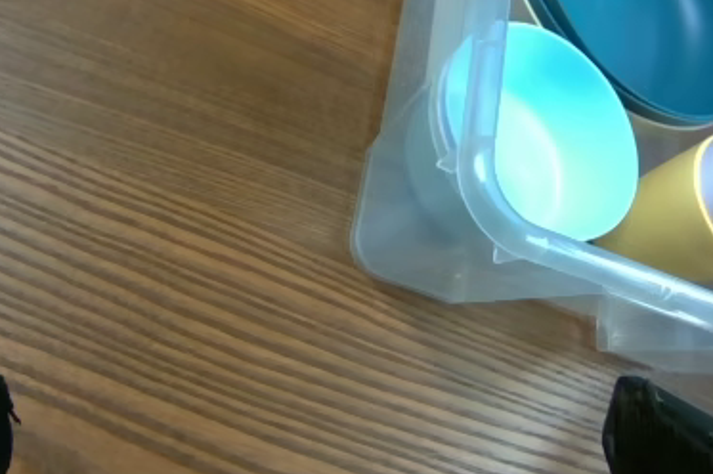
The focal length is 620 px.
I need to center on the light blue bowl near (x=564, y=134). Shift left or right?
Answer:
right
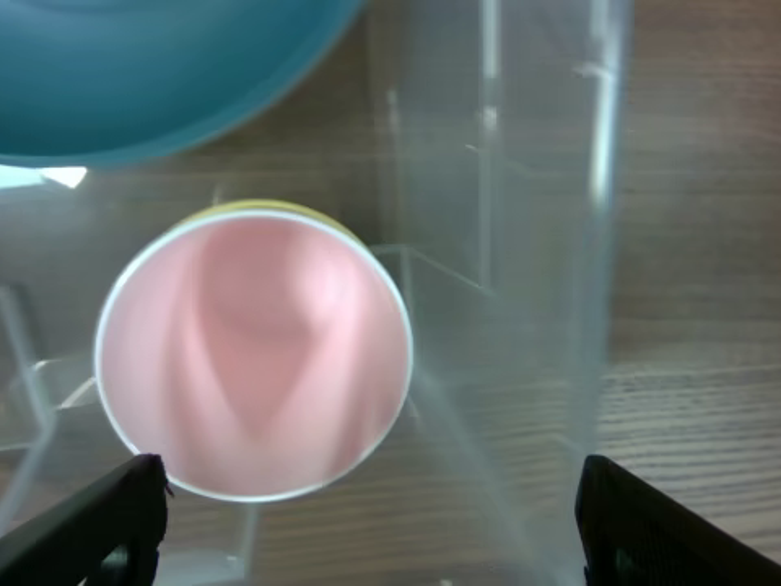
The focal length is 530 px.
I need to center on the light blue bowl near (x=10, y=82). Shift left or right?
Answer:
left
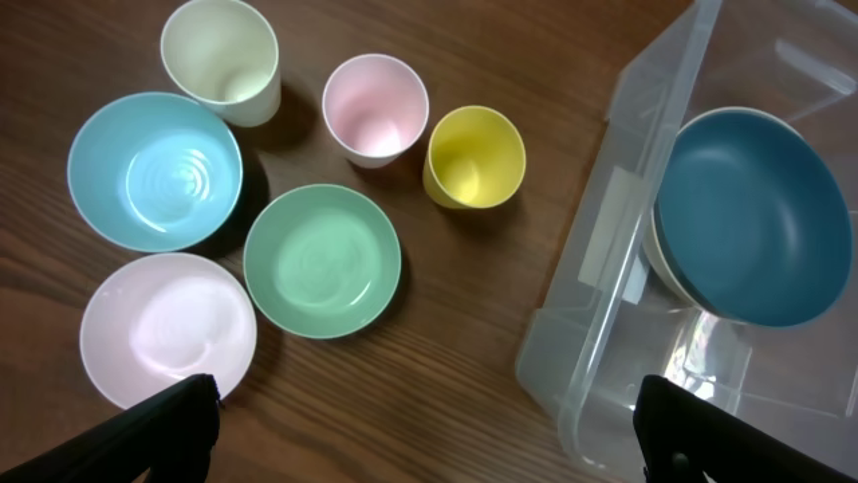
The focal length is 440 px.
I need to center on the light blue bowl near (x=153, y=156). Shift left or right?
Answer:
left
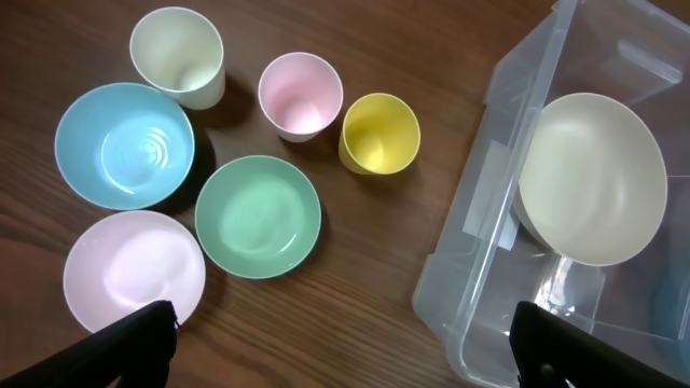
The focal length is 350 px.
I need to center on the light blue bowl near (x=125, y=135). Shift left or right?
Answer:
left
